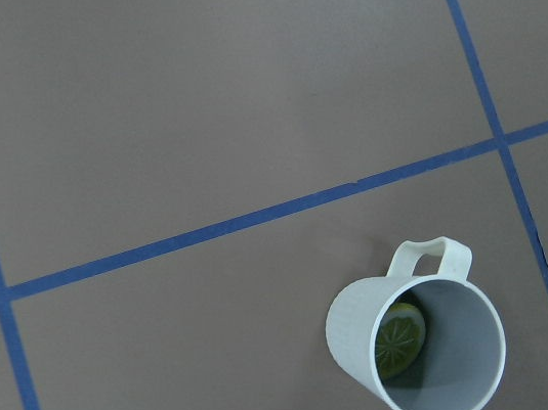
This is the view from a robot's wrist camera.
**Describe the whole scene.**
A white mug with a handle lies on its side on a plain grayish surface marked with blue lines. Inside the mug is a round green object that looks like a citrus slice. The rest of the surface is empty.

**what depth is pixel x=540, y=164 at
[cm] Leave out the unit.**
41.1

**What distance separates pixel x=298, y=210 from the camera? [cm] Leave out the unit.**
36.7

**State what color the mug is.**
The mug is white.

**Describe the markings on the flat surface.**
Straight blue lines that cross

**Compute the depth of pixel x=60, y=124 in camera coordinates. [cm] Leave out the unit.**
34.2

**How far does the camera sit from the yellow-green lemon slice at x=399, y=338? [cm] Leave out the unit.**
34.8

